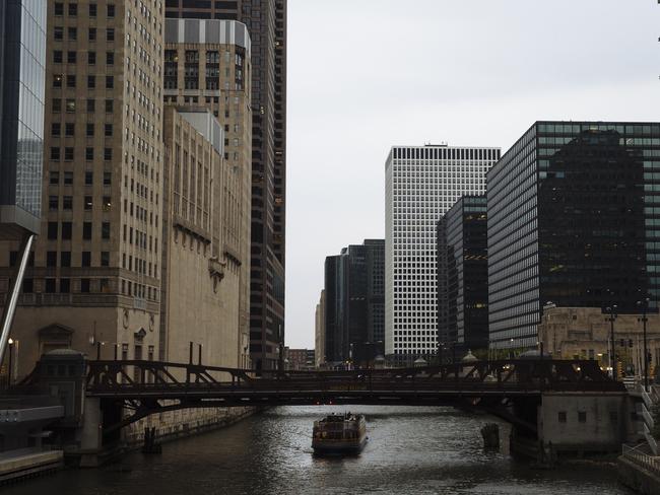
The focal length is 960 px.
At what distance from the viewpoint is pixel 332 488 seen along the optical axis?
2931 inches

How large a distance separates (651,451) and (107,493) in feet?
135

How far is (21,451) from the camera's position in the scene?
78125mm

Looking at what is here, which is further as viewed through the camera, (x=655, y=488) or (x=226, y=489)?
(x=226, y=489)

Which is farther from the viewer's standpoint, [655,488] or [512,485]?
[512,485]

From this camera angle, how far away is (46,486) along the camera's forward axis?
237 ft

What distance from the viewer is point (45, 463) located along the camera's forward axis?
79438 mm

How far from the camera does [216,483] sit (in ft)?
249

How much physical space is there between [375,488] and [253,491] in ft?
31.1

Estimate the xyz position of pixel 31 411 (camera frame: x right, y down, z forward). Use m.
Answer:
(-23.99, 13.20, 77.31)

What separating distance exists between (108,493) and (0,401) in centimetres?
1505

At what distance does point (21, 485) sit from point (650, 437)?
1900 inches

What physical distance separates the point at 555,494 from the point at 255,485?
907 inches

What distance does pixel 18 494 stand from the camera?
2660 inches

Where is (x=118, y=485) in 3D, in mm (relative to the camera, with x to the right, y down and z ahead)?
(-16295, 18327, 73938)

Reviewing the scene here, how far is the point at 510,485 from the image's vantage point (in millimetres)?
75125

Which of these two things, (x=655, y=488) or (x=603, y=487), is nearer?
(x=655, y=488)

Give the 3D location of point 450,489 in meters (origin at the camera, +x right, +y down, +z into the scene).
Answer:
(9.21, 18.53, 73.50)

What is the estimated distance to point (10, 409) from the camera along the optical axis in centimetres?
7631

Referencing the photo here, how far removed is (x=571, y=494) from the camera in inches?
2726

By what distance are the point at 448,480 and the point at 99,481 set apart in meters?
28.2
